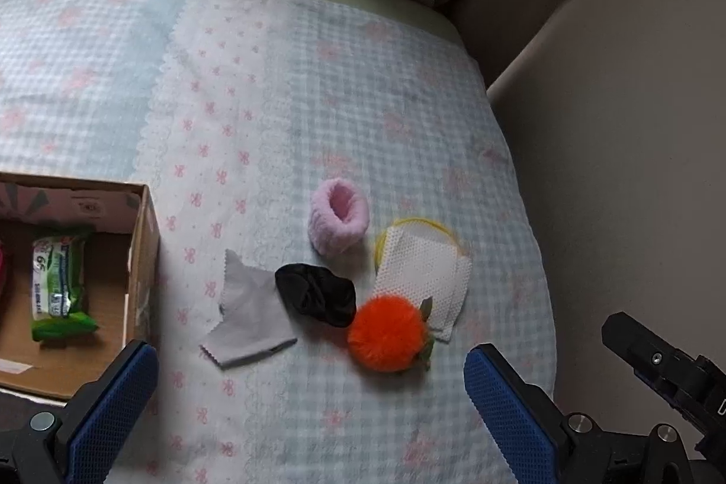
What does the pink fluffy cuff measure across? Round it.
0.06 m

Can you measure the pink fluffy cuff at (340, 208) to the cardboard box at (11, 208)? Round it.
0.34 m

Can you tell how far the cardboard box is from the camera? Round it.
0.27 m

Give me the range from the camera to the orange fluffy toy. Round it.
0.31 m

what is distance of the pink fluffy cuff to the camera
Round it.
0.37 m

